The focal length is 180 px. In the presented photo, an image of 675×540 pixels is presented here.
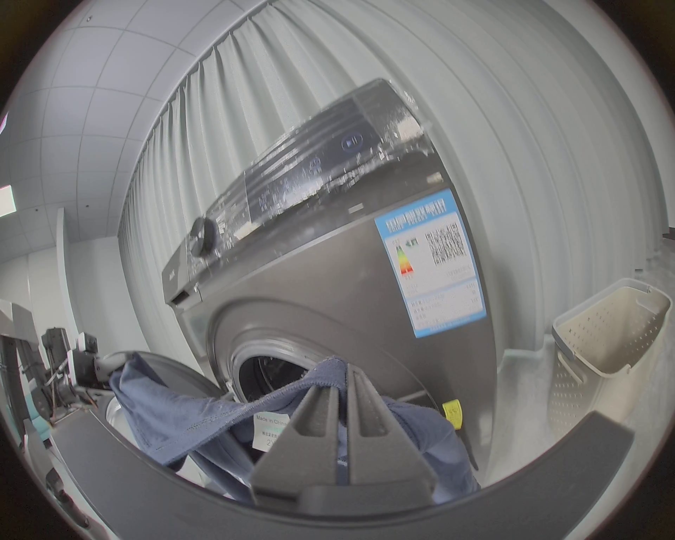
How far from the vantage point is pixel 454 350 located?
0.150 metres

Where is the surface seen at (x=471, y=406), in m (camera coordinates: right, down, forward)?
(0.154, 0.157, 0.149)

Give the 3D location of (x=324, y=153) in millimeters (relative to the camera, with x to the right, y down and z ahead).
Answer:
(-12, -109, 154)

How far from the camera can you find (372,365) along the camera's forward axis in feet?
0.627

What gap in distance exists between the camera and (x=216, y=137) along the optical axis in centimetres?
80.7

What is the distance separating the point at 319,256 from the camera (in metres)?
0.181

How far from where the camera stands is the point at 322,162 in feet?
0.510

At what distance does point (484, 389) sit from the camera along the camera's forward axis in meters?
0.142

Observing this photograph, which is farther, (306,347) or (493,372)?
(306,347)

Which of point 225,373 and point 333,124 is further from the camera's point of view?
point 225,373

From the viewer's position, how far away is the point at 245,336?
0.893 ft

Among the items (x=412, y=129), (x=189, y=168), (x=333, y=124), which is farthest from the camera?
(x=189, y=168)

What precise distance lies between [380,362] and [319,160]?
216mm

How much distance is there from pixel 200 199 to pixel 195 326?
93.3cm

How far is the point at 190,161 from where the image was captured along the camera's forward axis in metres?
0.929

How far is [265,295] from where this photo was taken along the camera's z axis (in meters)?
0.221

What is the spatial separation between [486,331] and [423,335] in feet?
0.200

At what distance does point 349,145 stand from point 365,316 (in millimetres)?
162

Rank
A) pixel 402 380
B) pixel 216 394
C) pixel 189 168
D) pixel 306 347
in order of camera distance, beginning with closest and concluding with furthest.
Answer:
1. pixel 402 380
2. pixel 306 347
3. pixel 216 394
4. pixel 189 168

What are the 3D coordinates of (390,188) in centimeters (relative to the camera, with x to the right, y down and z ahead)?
(4.4, -6.8, 14.4)

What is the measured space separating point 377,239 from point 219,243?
0.210 metres

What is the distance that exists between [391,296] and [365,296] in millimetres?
25

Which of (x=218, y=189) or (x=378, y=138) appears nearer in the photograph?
(x=378, y=138)
